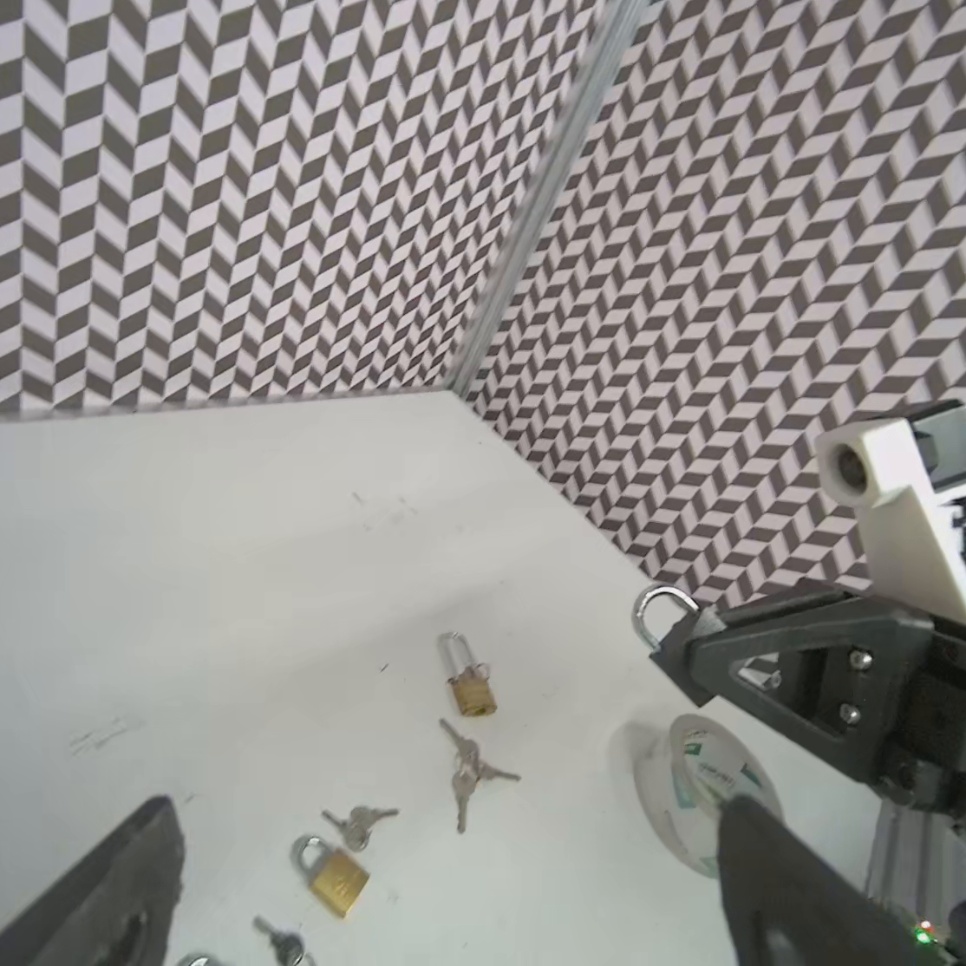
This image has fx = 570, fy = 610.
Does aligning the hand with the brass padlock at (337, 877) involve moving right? no
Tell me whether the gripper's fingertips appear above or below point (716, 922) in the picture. Above.
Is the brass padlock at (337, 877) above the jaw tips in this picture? No.
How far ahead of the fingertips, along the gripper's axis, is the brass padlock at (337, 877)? Roughly 14.3 centimetres.
